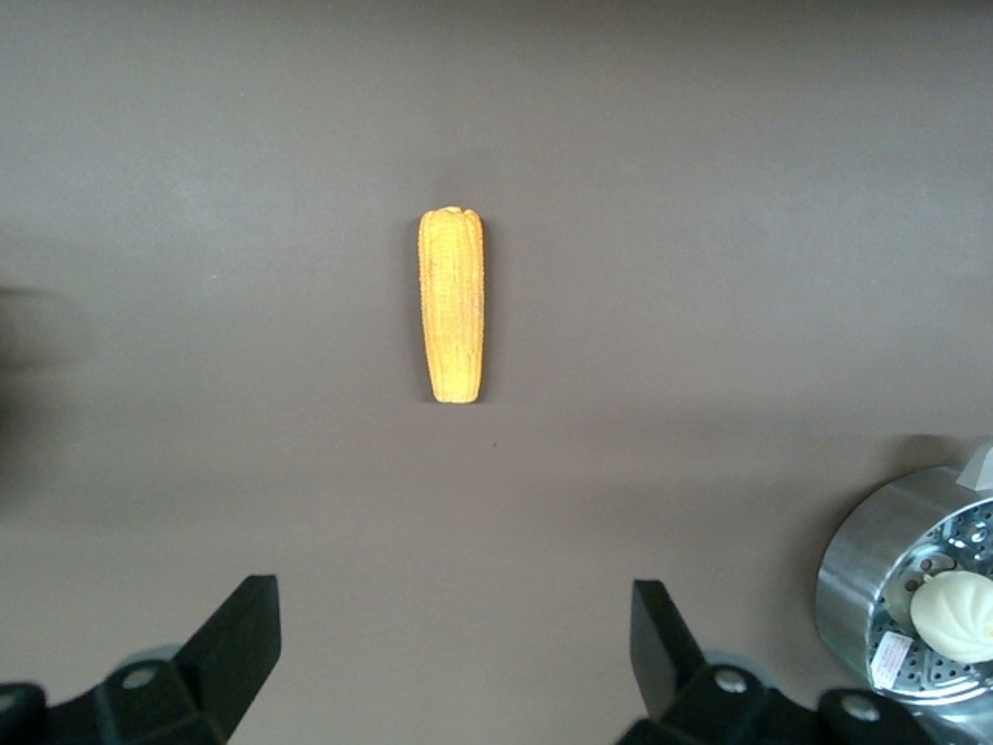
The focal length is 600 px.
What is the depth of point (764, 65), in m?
0.491
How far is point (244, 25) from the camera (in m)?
0.475
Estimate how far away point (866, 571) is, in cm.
49.9
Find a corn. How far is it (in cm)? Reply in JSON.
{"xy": [450, 241], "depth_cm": 45.9}
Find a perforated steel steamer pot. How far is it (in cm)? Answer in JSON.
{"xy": [925, 523], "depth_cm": 48.4}
